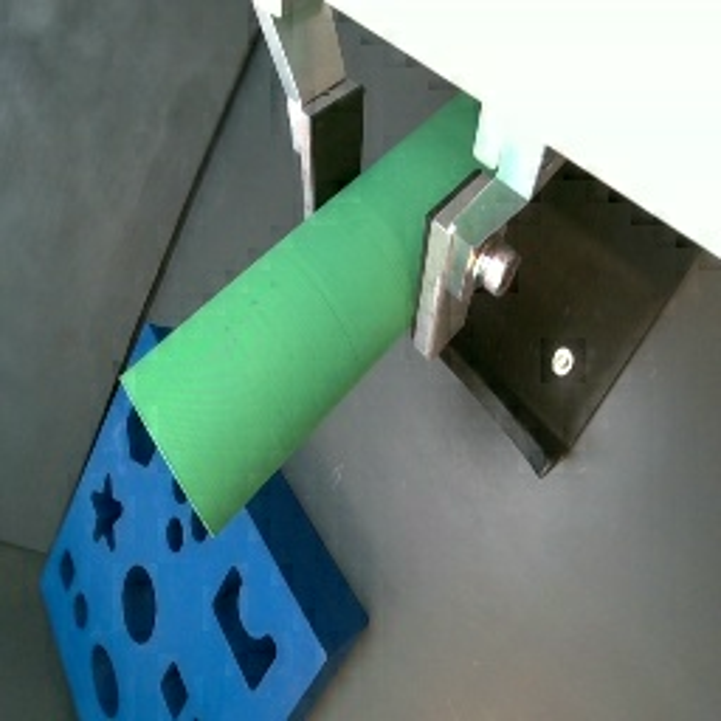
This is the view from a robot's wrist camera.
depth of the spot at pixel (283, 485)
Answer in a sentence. The spot at pixel (283, 485) is at a depth of 316 millimetres.
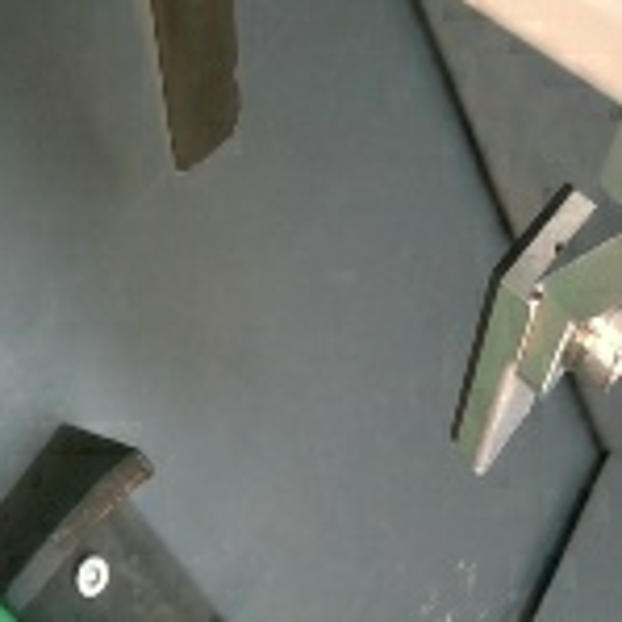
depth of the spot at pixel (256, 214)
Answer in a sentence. The spot at pixel (256, 214) is at a depth of 263 millimetres.
